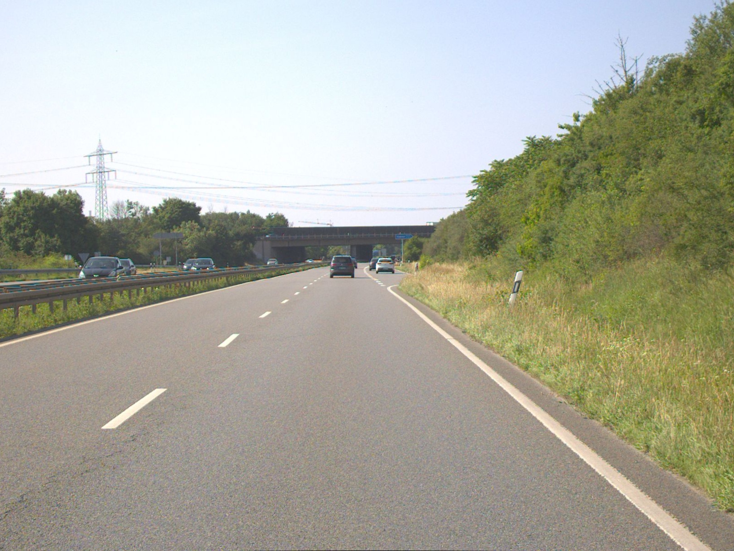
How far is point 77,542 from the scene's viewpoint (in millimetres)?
8176

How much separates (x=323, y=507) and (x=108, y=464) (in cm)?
236

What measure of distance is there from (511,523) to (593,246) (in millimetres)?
34089

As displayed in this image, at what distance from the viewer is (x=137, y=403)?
1556 centimetres

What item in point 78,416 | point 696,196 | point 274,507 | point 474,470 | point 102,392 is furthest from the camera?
point 696,196

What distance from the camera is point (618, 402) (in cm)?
1463

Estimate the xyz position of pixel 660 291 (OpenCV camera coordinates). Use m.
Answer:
(5.90, 0.32, 31.59)

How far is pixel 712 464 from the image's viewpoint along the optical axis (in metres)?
10.7

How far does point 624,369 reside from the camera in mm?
15809

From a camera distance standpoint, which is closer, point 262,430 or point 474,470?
point 474,470

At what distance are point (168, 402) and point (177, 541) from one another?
748 centimetres

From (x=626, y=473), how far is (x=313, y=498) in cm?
237

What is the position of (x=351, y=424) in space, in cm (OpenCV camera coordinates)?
(-14, 130, 1379)

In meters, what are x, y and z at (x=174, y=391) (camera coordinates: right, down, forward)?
(-2.06, 1.24, 16.81)

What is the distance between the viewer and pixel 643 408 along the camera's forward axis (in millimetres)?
13601

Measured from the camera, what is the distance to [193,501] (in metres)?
9.50

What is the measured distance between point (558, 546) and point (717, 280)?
794 inches

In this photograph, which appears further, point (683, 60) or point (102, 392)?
point (683, 60)

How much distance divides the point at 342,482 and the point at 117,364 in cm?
1104

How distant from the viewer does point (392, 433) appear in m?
13.1

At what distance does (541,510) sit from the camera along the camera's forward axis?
9.28 metres

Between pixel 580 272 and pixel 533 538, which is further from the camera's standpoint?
pixel 580 272

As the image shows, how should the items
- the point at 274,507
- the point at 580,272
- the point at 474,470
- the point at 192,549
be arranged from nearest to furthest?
the point at 192,549, the point at 274,507, the point at 474,470, the point at 580,272
